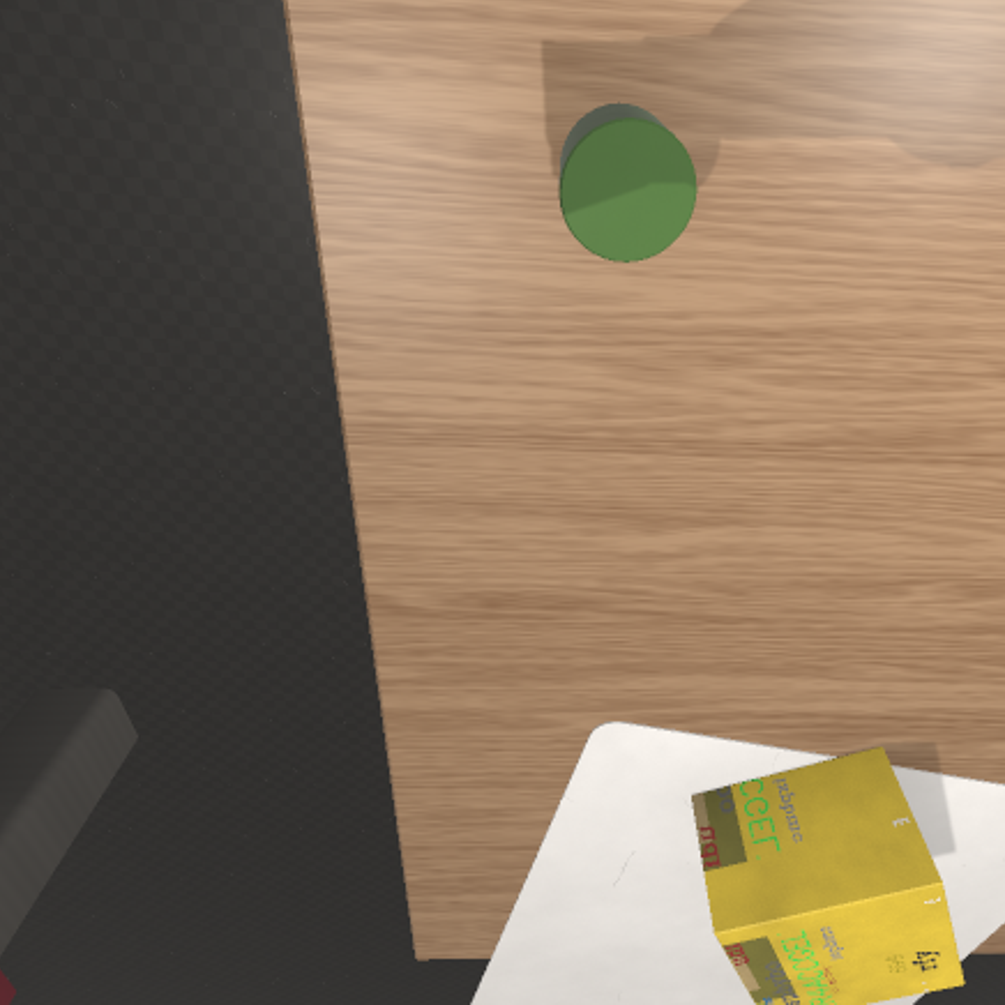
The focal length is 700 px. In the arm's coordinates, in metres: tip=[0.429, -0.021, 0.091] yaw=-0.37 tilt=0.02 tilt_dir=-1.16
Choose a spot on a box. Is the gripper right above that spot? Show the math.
Box: at (826, 886)
Where the gripper would land: (573, 255)
Gap right in the image: about 0.113 m
Gap up in the image: about -0.288 m
Image right, in the arm's axes = (cos(yaw), sin(yaw)) = (cos(-0.37), sin(-0.37)) = (0.932, -0.362)
Image up, in the arm's axes = (-sin(yaw), cos(yaw)) = (0.362, 0.932)
Move = gap right * image right + gap up * image up = 0.113 * (0.932, -0.362) + (-0.288) * (0.362, 0.932) = (0.001, -0.309) m
New position = tip + move = (0.429, -0.021) + (0.001, -0.309) = (0.430, -0.330) m
Length of the move = sqrt(0.001^2 + (-0.309)^2) = 0.309 m
Lined up (within 0.02 m)? 0.309 >= 0.02, so no
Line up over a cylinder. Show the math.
Cylinder: at (625, 183)
Where the gripper would land: (573, 255)
Gap right in the image: about 0.015 m
Gap up in the image: about 0.031 m
Image right, in the arm's axes = (cos(yaw), sin(yaw)) = (cos(-0.37), sin(-0.37)) = (0.932, -0.362)
Image up, in the arm's axes = (-sin(yaw), cos(yaw)) = (0.362, 0.932)
Move = gap right * image right + gap up * image up = 0.015 * (0.932, -0.362) + 0.031 * (0.362, 0.932) = (0.025, 0.023) m
New position = tip + move = (0.429, -0.021) + (0.025, 0.023) = (0.454, 0.002) m
Length of the move = sqrt(0.025^2 + 0.023^2) = 0.034 m
Lined up to begin with (within 0.02 m)? 0.034 >= 0.02, so no
